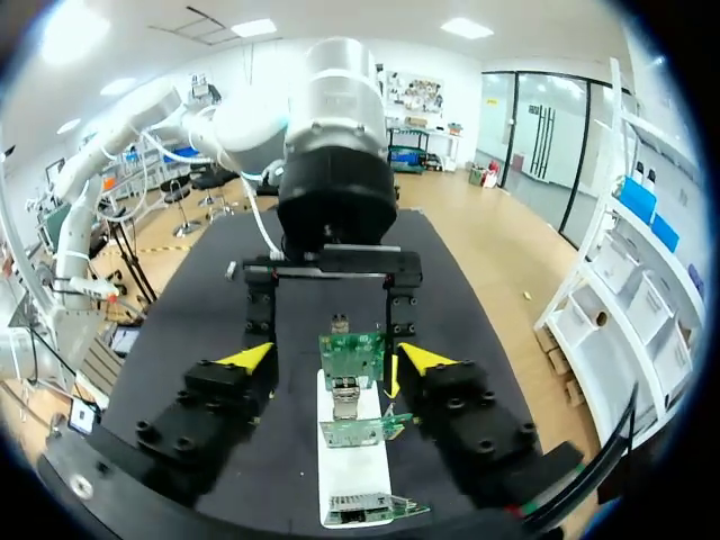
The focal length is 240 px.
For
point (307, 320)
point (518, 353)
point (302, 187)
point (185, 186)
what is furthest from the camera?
point (185, 186)

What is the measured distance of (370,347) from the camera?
0.201 meters

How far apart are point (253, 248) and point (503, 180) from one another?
14.332 ft

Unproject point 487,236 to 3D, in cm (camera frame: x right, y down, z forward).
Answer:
(141.5, -25.2, 205.3)

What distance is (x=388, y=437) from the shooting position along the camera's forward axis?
18.3 cm

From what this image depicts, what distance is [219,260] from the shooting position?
1.694 feet

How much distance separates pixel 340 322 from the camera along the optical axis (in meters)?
0.193

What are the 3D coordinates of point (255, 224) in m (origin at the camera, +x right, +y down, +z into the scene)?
(-0.257, -0.109, 0.648)

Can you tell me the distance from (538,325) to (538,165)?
2.954m

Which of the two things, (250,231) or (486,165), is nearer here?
(250,231)

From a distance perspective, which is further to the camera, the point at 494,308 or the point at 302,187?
the point at 494,308

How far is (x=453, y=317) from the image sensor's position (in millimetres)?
383

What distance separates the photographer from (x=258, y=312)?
0.527ft

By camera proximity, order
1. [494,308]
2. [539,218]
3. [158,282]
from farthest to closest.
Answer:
[539,218] > [158,282] > [494,308]

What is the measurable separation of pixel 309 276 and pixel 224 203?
275.9 centimetres

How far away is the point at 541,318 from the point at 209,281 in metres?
1.728

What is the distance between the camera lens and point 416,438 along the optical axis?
0.226m

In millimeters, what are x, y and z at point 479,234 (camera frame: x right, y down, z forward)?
(1334, -274, 2081)

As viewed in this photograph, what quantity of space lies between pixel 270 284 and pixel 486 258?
6.725 ft

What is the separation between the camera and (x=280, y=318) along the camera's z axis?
1.275 ft

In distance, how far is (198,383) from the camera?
62 mm

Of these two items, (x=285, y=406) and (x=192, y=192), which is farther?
(x=192, y=192)

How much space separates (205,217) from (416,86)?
3915 mm
